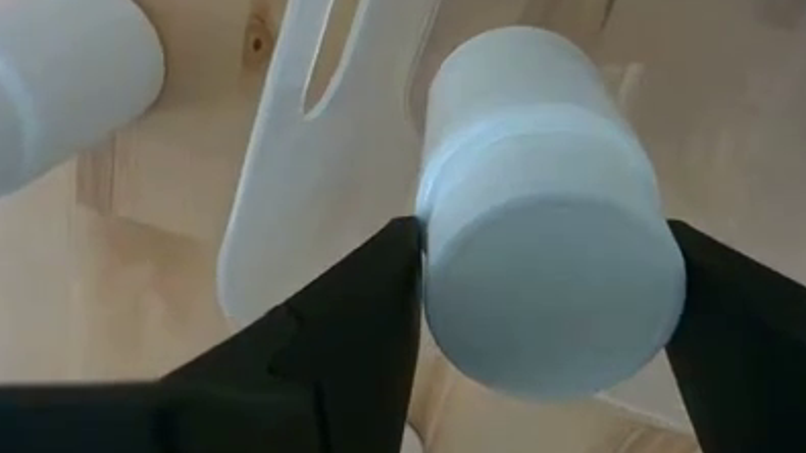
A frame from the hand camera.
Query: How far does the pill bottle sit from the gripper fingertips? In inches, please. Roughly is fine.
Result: 1 in
